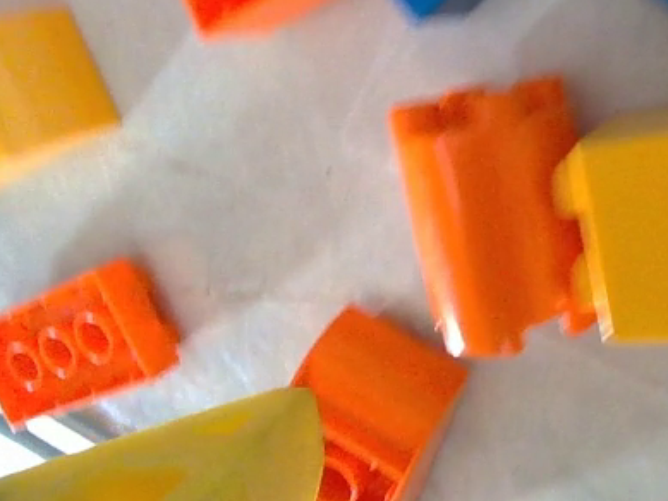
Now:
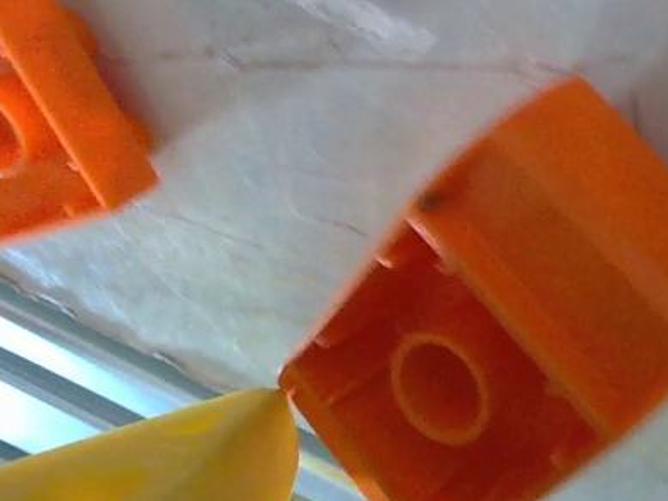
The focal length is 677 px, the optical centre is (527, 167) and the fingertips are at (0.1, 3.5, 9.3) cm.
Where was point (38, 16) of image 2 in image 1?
[123, 277]
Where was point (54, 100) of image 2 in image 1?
[126, 319]
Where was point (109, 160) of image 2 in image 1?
[152, 349]
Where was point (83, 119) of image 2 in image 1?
[140, 328]
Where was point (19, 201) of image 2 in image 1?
[107, 375]
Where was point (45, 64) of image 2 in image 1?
[124, 301]
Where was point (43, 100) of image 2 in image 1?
[121, 320]
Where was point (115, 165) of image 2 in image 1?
[155, 352]
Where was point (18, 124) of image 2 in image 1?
[108, 333]
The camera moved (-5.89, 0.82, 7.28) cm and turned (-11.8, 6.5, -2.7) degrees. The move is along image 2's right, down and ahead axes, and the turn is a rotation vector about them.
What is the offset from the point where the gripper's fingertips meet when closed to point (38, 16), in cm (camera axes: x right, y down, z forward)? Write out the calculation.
In image 1: (123, 277)
Lens distortion: small
With the camera's turn undone = (123, 277) rotated by (11.8, -6.5, 2.7) degrees = (14, 117)
Disparity in y = 117 − 16 = 101 px
Pixels from centre = 117 − 167 = -50 px
Depth = (focal length × move down − pixels from centre × move ahead) / disparity = (677 × 0.82 − (-50) × 7.28) / 101 = (555.14 − (-364)) / 101 = 919.14 / 101 = 9.1 cm
Right of the camera = (x − centre x) × depth / focal length = (38 − 527) × 9.1 / 677 = -6.6 cm
Down from the camera = (y − centre y) × depth / focal length = (16 − 167) × 9.1 / 677 = -2.0 cm
Offset = (right, down, depth) − fingertips = (-6.6, -2.0, 9.1) − (0.1, 3.5, 9.3) = (-6.7, -5.5, -0.2) cm
Between the fingers? no
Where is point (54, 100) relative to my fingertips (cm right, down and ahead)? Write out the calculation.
In image 1: (126, 319)
Lens distortion: too large to triangulate
Depth ≈ 8.6 cm
Right of the camera = (x − centre x) × depth / focal length = (54 − 527) × 8.6 / 677 = -6.0 cm
Down from the camera = (y − centre y) × depth / focal length = (100 − 167) × 8.6 / 677 = -0.9 cm
Offset = (right, down, depth) − fingertips = (-6.0, -0.9, 8.6) − (0.1, 3.5, 9.3) = (-6.1, -4.4, -0.7) cm
Between the fingers? no
